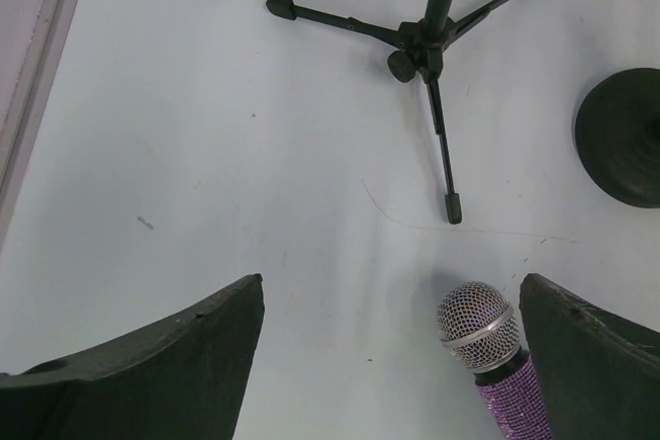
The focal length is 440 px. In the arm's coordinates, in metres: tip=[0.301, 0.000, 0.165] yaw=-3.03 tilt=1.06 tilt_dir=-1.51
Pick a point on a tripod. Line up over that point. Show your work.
Tripod: pixel (423, 37)
Going straight down, the gripper lands at: (377, 299)
Error right in the picture ≈ 0.029 m
Error up in the picture ≈ 0.169 m
Picture right, in the arm's axes = (cos(yaw), sin(yaw)) = (cos(-3.03), sin(-3.03)) = (-0.994, -0.111)
Picture up, in the arm's axes = (-sin(yaw), cos(yaw)) = (0.111, -0.994)
Move = error right × picture right + error up × picture up = 0.029 × (-0.994, -0.111) + 0.169 × (0.111, -0.994) = (-0.010, -0.171) m
Goal = tip + move = (0.301, 0.000) + (-0.010, -0.171) = (0.291, -0.171) m
Length of the move = √((-0.010)² + (-0.171)²) = 0.171 m
Lined up to begin with (within 0.02 m)? 0.171 ≥ 0.02, so no
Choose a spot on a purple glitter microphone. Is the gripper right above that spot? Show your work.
Purple glitter microphone: pixel (477, 325)
Going straight down, the gripper lands at: (377, 299)
Error right in the picture ≈ 0.057 m
Error up in the picture ≈ -0.018 m
Picture right, in the arm's axes = (cos(yaw), sin(yaw)) = (cos(-3.03), sin(-3.03)) = (-0.994, -0.111)
Picture up, in the arm's axes = (-sin(yaw), cos(yaw)) = (0.111, -0.994)
Move = error right × picture right + error up × picture up = 0.057 × (-0.994, -0.111) + (-0.018) × (0.111, -0.994) = (-0.059, 0.012) m
Goal = tip + move = (0.301, 0.000) + (-0.059, 0.012) = (0.242, 0.012) m
Length of the move = √((-0.059)² + 0.012²) = 0.060 m
Lined up (within 0.02 m)? 0.060 ≥ 0.02, so no
